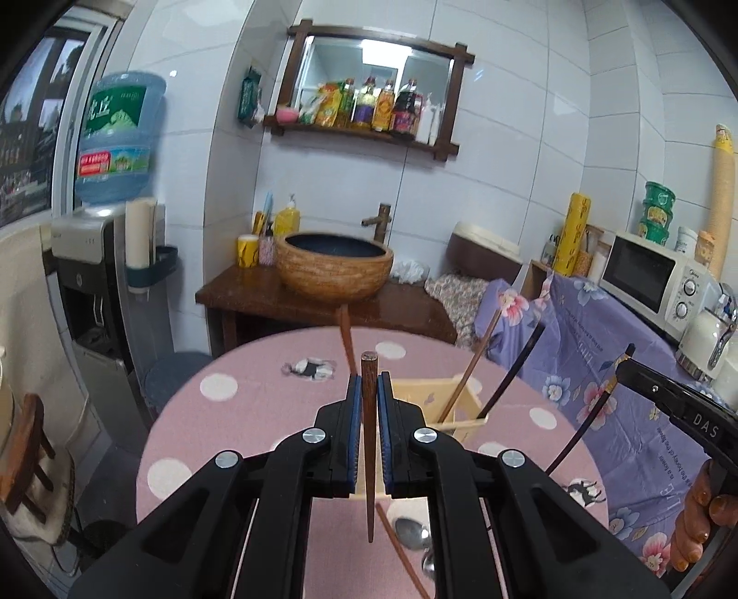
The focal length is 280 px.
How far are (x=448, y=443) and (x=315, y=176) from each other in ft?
3.75

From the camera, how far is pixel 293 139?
3.154ft

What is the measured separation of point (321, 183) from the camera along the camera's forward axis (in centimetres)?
104.5

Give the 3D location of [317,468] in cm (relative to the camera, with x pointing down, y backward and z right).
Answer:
(4.4, -6.9, -1.5)

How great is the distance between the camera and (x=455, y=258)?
101.1cm

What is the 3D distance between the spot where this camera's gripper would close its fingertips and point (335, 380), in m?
0.41

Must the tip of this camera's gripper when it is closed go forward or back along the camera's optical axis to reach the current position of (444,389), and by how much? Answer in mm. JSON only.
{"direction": "forward", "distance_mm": 193}

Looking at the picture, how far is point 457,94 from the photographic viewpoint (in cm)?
85.8

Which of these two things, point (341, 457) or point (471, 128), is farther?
point (471, 128)

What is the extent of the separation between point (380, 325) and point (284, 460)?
0.72 meters

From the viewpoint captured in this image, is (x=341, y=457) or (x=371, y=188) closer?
(x=341, y=457)

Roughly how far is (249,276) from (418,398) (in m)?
0.79

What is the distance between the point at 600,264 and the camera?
83.3cm

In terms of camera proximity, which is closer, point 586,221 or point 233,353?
point 233,353

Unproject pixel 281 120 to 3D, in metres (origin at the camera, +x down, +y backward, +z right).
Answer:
(-0.703, -0.846, -0.331)

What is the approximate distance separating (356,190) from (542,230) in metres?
0.88

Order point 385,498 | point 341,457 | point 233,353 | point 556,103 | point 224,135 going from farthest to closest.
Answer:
point 556,103, point 224,135, point 233,353, point 385,498, point 341,457

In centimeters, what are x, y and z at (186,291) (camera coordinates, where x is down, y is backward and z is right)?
(-5.8, -79.6, -60.8)

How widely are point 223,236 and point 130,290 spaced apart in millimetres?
387

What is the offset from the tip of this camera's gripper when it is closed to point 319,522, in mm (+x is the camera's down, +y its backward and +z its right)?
(221, -134, -60)

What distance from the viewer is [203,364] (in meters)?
0.83

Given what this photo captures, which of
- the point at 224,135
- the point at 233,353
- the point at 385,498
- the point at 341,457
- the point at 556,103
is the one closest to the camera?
the point at 341,457

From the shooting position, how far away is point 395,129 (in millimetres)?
861

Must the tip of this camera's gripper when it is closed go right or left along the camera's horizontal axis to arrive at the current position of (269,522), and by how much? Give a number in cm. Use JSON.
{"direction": "left", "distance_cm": 2.1}

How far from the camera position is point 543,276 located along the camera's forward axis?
1.11 meters

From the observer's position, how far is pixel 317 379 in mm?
514

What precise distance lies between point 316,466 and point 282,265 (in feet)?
2.58
